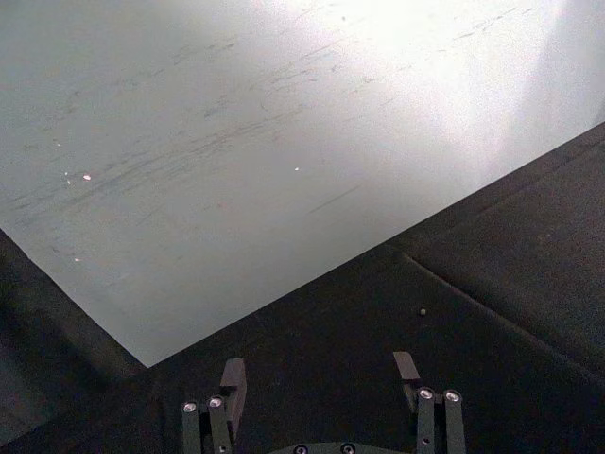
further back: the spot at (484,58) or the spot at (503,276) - The spot at (484,58).
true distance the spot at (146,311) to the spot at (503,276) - 61 centimeters.
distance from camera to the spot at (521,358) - 27 centimeters.
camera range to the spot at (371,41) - 67 centimeters.
